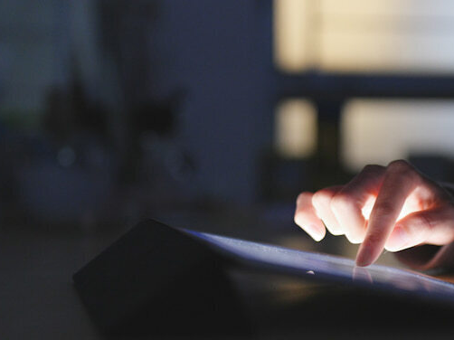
The distance between the lens and the tablet seen at (373,278) is 0.446 meters.
The distance from the camera to point (199,253) is 0.428 meters.
The vector from the tablet stand seen at (160,287) to the tablet seen at (373,278) has a length of 0.109 meters.
Seen from the camera, the tablet stand seen at (160,287) lies at a depth of 0.419 meters.
